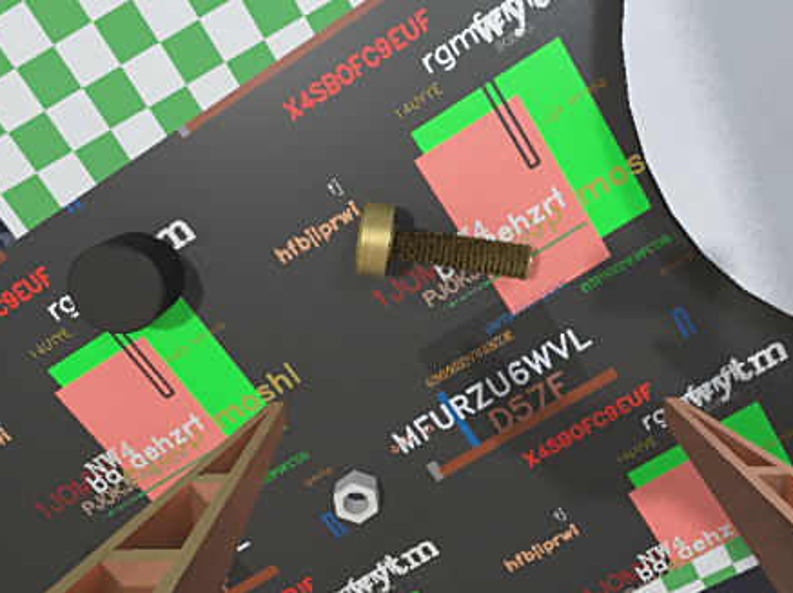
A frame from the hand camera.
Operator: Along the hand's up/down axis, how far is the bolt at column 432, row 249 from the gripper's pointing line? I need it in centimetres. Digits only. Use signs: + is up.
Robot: 0.6
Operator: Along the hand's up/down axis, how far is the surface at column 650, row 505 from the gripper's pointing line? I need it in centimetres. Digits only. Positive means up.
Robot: -13.1
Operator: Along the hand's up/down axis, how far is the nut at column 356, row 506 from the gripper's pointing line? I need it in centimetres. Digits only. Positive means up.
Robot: -12.5
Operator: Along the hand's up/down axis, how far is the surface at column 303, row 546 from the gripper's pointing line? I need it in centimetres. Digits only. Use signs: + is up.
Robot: -15.0
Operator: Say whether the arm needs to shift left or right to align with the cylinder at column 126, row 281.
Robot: left
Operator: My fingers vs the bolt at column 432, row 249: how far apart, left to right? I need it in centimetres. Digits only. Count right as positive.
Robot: -0.8
